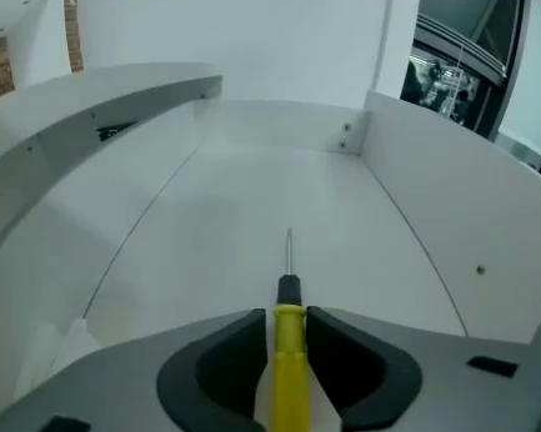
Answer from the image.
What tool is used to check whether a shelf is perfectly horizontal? A spirit level
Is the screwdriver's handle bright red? No, the handle is yellow with a black section near the shaft.
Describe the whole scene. The view looks down past a gripper's black fingers, which hold a screwdriver pointing away from the camera. Below it is an empty white drawer with screws visible in its panels. Beyond the drawer are a white surface, a bit of brick at the upper left and a dark-framed glass opening at the upper right.
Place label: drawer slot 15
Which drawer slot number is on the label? The label says drawer slot 15.
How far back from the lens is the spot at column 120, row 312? 10.3 cm or so.
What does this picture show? A gripper with black fingers holds a screwdriver over an empty, open white drawer.
